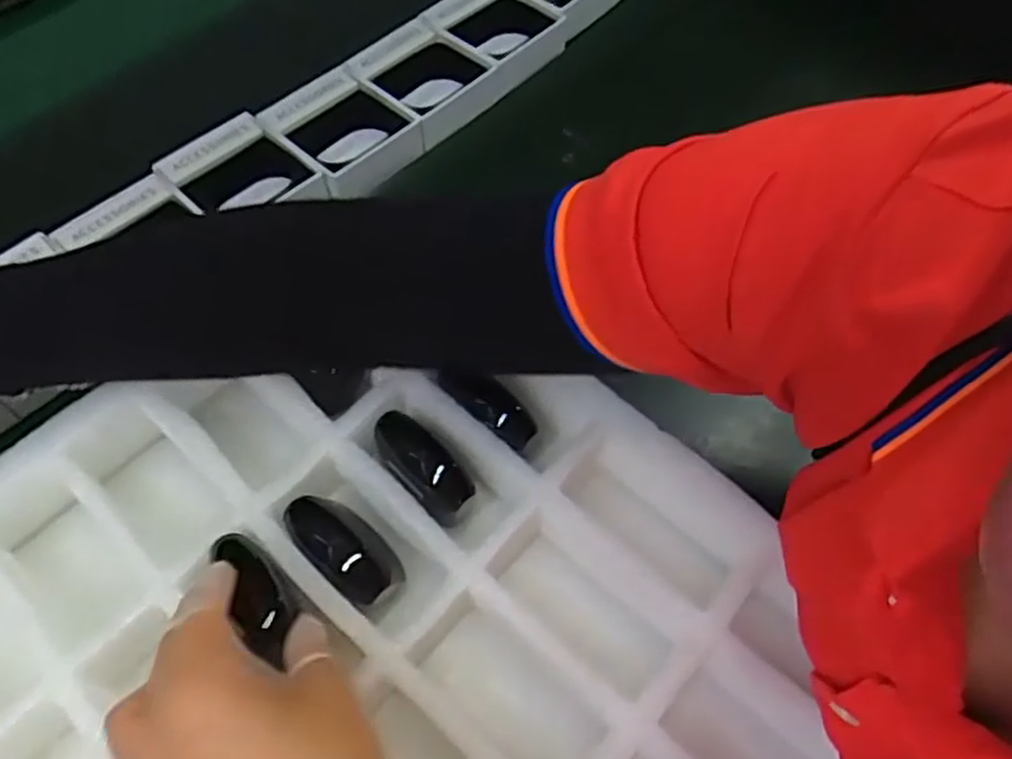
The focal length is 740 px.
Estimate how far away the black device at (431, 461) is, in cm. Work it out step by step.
Edges: (379, 418), (462, 507)
Physical span: about 6.0 cm
Span in pixels = sqrt((462 - 379)^2 + (507 - 418)^2) = 122 px
Depth = focal length * physical span / span in pixels = 740 * 6.0 / 122 = 36.4 cm
